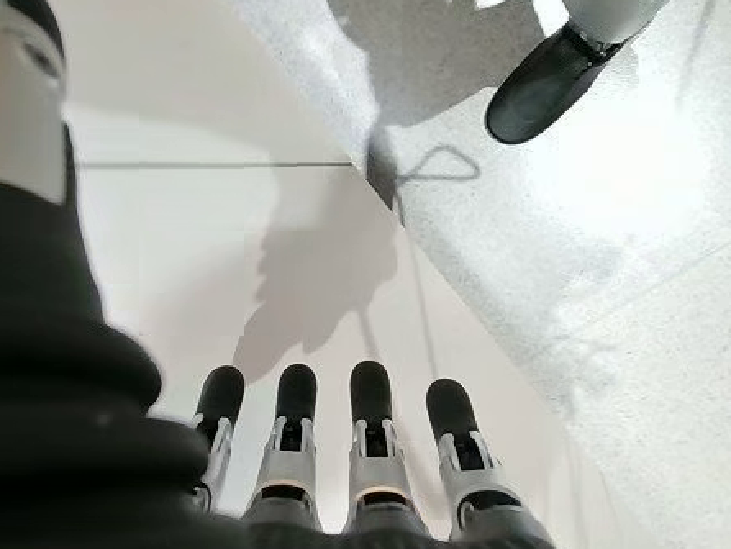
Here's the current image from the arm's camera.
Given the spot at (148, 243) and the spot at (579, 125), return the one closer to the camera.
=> the spot at (148, 243)
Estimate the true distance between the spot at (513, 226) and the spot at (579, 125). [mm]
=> 120 mm
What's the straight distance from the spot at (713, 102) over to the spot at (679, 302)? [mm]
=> 201 mm
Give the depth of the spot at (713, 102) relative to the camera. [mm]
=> 554 mm
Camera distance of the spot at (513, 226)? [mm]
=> 607 mm
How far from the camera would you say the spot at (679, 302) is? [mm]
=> 596 mm
